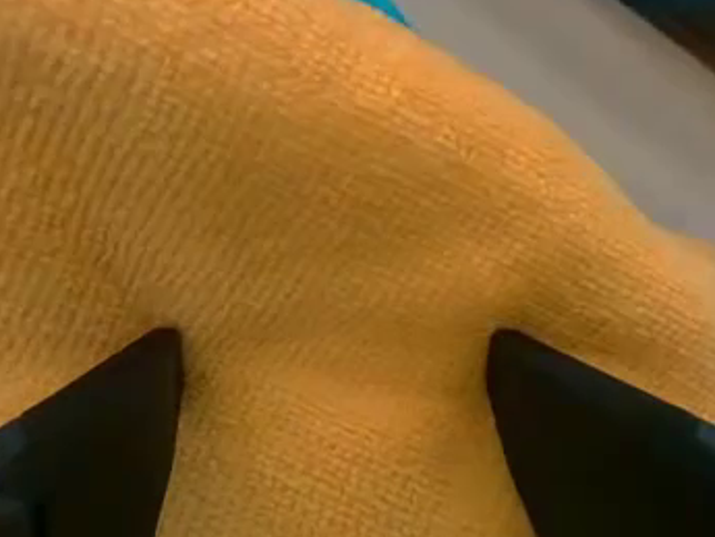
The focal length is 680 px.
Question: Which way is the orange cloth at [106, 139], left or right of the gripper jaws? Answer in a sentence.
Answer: The answer is left.

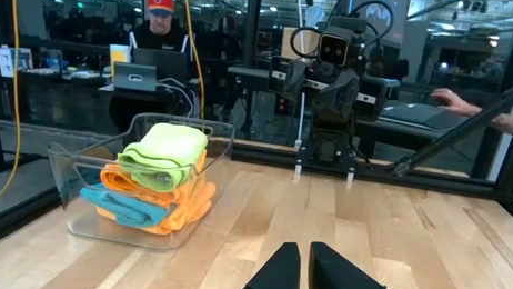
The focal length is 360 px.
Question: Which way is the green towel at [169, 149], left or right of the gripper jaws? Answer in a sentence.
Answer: The answer is left.

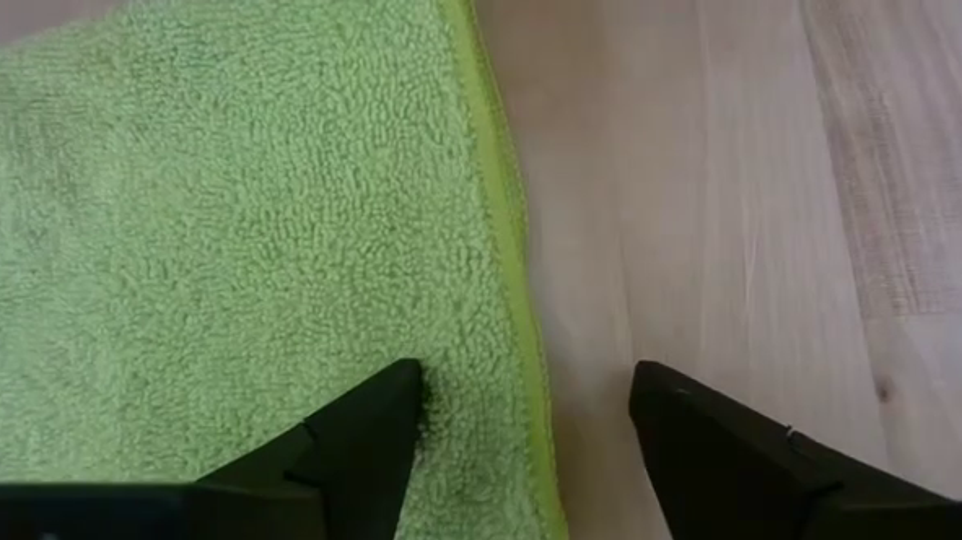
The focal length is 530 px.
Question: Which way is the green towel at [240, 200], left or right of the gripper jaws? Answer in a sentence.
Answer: The answer is left.

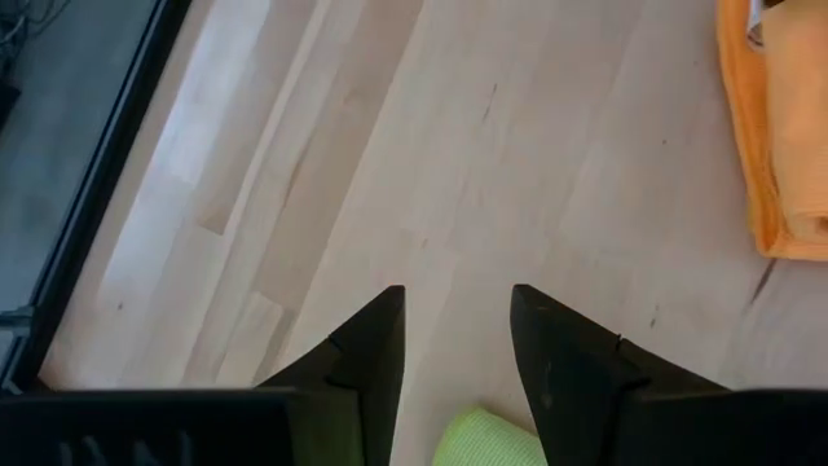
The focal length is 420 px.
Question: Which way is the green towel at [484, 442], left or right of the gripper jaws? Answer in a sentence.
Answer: The answer is right.

